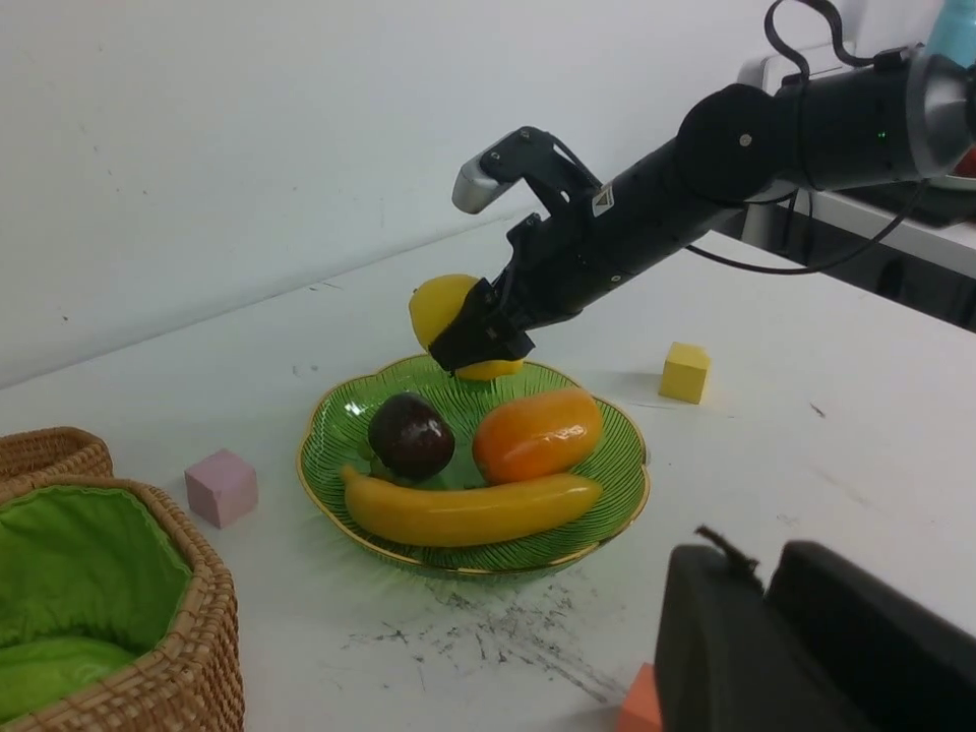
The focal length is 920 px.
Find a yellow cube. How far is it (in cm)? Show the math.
Location: (686, 367)
Edge pixels: (679, 398), (692, 345)
Apparent span = sqrt((692 - 679)^2 + (398 - 345)^2) = 55 px
Actual span: about 4.7 cm
Distance from the camera = focal length * actual span / apparent span = 920 * 4.7 / 55 = 78.6 cm
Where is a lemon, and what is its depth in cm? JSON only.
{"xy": [438, 296], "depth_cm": 66.2}
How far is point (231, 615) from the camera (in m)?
0.44
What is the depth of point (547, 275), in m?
0.60
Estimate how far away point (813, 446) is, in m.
0.74
